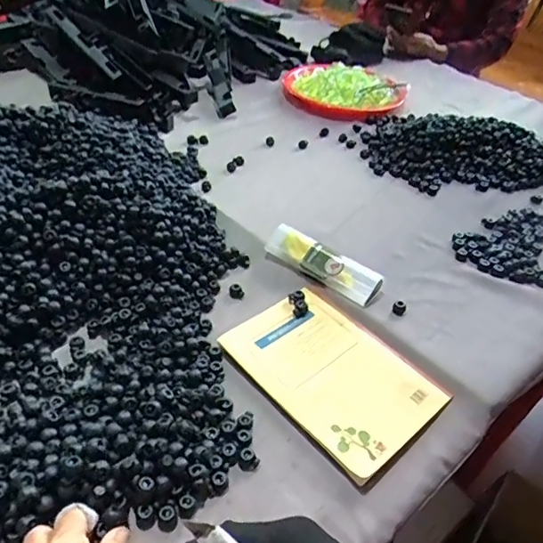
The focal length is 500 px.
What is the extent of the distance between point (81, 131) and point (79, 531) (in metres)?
0.591

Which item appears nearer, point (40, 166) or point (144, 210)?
point (144, 210)

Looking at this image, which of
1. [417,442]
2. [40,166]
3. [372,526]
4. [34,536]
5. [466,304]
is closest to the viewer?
[34,536]

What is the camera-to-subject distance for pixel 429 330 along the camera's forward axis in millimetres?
564

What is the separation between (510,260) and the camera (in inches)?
26.05

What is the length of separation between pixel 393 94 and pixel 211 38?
453 mm

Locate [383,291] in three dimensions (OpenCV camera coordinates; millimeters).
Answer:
(136, 24, 610)

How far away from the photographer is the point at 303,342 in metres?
0.550

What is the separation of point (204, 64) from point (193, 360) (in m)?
0.781

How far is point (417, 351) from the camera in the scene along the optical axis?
54.3cm

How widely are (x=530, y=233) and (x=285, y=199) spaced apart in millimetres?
362

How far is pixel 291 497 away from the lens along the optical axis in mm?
430

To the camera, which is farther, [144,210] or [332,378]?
[144,210]

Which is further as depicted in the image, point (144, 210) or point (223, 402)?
point (144, 210)

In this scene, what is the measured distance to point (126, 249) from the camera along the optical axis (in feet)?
1.939

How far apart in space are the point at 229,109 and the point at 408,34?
73.3cm

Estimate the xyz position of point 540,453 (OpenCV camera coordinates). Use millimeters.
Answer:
(437, 295, 812)

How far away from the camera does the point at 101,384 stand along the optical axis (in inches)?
18.73

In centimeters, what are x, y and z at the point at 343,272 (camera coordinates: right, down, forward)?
(8.8, 0.2, 61.5)

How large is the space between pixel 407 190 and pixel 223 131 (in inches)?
13.46

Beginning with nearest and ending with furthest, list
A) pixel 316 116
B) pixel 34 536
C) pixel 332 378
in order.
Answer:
1. pixel 34 536
2. pixel 332 378
3. pixel 316 116

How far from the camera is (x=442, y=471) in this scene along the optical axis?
45.9 cm

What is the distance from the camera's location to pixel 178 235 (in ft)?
2.062
